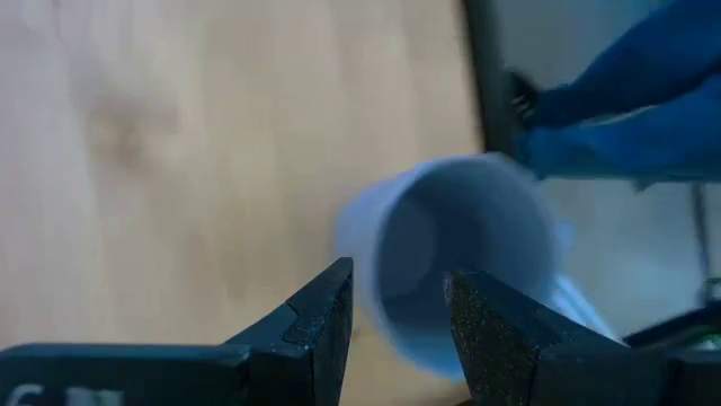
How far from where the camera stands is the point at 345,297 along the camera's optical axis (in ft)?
0.278

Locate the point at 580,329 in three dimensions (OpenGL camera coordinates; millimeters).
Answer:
(39, -22, -64)

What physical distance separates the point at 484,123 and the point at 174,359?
0.272 metres

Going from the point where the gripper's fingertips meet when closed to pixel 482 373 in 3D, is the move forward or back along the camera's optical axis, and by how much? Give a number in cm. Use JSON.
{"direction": "back", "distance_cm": 3.0}

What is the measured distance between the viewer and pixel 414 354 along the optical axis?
0.143 meters

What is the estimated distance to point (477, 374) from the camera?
0.082 meters

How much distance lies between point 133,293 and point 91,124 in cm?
9.0

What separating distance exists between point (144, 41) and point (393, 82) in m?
0.147

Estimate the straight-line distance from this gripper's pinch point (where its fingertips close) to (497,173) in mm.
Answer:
76

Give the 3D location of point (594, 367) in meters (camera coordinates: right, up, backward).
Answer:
(0.030, -0.021, -0.047)

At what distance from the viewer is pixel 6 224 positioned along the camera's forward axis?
0.567 feet

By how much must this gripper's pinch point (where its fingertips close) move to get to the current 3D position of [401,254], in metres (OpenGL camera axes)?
(0.014, -0.011, -0.125)

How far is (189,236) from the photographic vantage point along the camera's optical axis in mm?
200

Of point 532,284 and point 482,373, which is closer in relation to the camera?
point 482,373

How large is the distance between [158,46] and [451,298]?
0.200 metres

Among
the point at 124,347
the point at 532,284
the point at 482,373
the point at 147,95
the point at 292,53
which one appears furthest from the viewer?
the point at 292,53

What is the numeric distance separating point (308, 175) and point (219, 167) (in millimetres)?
51

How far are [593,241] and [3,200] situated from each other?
42.96 inches

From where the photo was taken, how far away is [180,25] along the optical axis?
0.199m

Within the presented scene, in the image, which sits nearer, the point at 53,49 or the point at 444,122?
the point at 53,49

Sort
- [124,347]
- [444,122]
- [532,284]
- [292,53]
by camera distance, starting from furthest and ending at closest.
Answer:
[444,122] → [292,53] → [532,284] → [124,347]

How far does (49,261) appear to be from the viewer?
178 millimetres

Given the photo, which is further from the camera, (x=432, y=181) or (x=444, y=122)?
(x=444, y=122)

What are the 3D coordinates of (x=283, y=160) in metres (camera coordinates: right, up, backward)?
(-0.048, 0.028, -0.219)

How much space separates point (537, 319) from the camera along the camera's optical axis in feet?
0.223

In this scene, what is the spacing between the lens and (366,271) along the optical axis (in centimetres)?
13.5

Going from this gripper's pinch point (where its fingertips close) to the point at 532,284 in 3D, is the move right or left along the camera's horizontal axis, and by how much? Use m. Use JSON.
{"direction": "right", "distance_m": 0.066}
